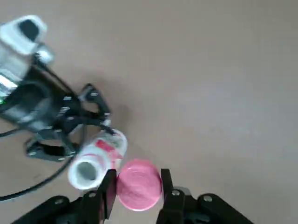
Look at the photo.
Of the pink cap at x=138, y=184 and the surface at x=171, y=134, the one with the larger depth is the surface at x=171, y=134.
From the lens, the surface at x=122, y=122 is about 16 inches away.
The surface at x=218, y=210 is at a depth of 4 inches.
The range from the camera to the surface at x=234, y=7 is 15 inches.
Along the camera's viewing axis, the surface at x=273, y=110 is 16 inches out.
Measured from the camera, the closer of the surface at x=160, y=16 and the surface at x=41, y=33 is the surface at x=41, y=33.
